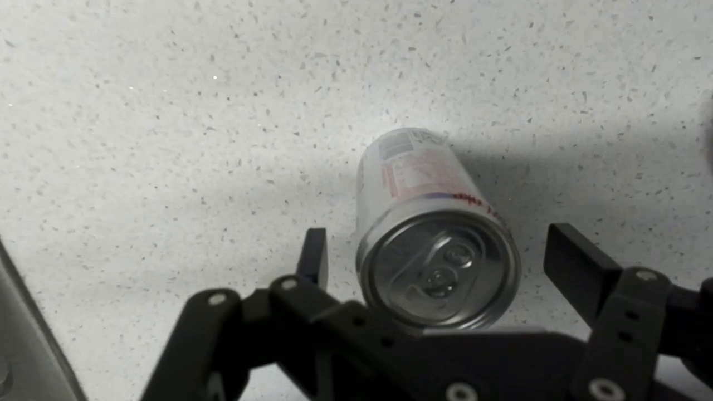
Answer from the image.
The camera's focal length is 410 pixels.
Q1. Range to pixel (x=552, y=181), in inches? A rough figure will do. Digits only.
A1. 9

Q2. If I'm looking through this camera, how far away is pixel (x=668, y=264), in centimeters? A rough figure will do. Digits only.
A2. 26

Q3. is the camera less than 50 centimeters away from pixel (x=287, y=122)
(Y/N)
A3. Y.

